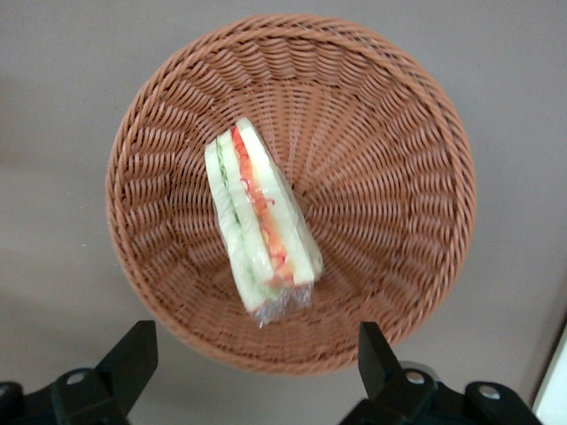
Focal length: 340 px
by how far is the sandwich @ (258, 227) above or below the gripper axis in the wrist cam image
I need it in centimeters. No need to be exact.
Answer:
Up by 3 cm
Estimate how much forward motion is left before the fingertips come level with the sandwich @ (258, 227). I need it in centimeters. No need to be exact.
Answer:
7 cm
